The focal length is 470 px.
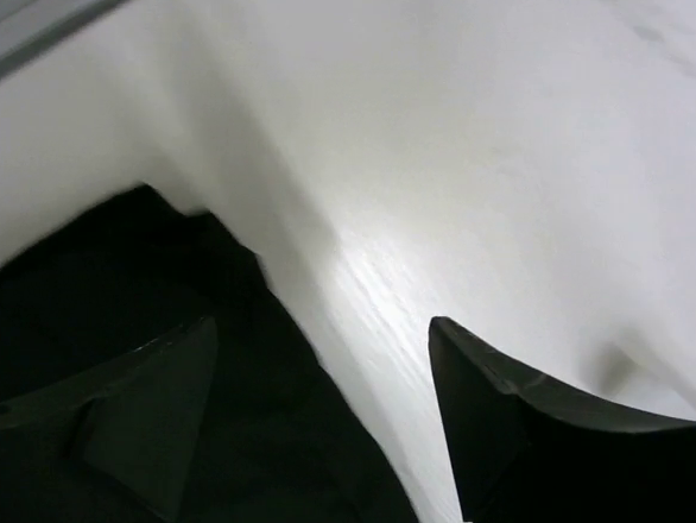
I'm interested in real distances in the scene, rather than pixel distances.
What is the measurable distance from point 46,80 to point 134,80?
32 mm

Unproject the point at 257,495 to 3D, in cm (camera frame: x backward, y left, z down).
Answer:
(-23.2, 4.7, 11.9)

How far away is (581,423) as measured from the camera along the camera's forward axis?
0.209 ft

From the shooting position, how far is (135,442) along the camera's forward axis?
0.090 m

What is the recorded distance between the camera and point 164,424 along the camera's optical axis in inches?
4.12

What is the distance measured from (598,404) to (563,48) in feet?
0.685

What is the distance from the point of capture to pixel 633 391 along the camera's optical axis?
0.935ft

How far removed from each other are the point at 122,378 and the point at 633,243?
0.898 ft

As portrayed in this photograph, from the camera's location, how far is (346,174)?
0.693 feet

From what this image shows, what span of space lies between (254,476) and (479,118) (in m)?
0.209

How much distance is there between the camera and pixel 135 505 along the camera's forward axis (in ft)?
0.297

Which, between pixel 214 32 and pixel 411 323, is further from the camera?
pixel 411 323

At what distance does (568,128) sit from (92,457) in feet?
0.811

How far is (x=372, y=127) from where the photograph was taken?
0.210 m

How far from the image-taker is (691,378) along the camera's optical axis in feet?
0.984

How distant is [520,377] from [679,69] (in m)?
0.247

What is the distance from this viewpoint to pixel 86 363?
0.671 feet

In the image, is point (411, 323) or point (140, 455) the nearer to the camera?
point (140, 455)

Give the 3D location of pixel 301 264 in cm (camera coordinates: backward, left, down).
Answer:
(-21.5, 2.2, 0.1)

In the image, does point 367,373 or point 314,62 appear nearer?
point 314,62

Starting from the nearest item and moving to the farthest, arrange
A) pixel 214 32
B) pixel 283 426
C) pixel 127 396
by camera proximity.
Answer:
1. pixel 127 396
2. pixel 214 32
3. pixel 283 426

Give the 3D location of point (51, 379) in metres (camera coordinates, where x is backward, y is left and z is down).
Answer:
(-0.203, 0.133, 0.053)

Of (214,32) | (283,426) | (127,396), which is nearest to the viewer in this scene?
(127,396)
